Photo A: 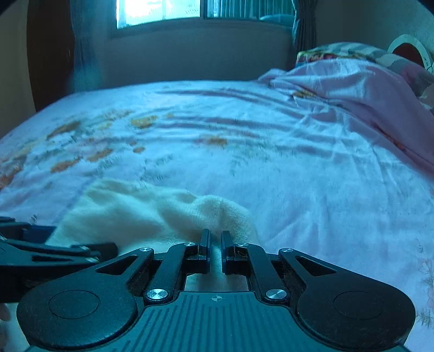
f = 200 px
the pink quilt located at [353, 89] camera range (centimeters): 40.7
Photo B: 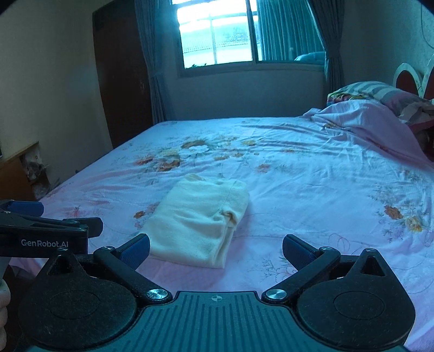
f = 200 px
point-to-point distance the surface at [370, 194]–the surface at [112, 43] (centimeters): 299.7
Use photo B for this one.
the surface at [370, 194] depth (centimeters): 44.5
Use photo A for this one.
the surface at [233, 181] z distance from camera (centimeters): 24.3
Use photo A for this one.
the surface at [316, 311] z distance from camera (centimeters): 4.5
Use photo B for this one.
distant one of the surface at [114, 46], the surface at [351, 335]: surface at [114, 46]
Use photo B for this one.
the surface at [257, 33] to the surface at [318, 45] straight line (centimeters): 72.5
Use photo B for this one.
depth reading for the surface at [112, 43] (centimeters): 189.4
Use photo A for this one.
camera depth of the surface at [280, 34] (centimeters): 124.0
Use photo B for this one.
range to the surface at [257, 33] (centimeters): 176.2
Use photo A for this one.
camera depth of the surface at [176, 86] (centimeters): 76.5
